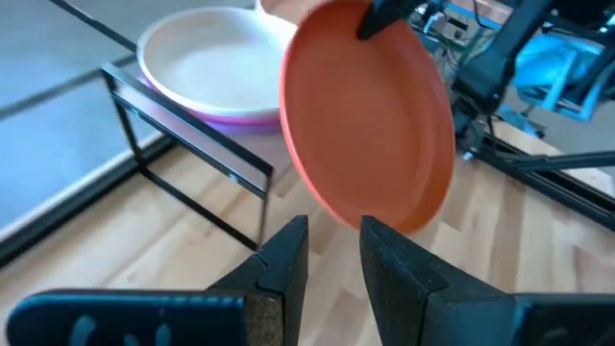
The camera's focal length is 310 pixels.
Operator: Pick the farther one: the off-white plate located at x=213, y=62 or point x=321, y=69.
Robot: The off-white plate located at x=213, y=62
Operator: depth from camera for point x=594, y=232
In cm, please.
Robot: Approximately 57.3 cm
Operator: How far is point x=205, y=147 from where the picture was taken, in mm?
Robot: Approximately 305 mm
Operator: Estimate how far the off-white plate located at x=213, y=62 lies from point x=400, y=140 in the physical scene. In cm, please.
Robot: Approximately 25.5 cm
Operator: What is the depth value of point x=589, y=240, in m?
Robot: Approximately 0.555 m
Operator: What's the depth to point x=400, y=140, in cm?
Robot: Approximately 28.7 cm
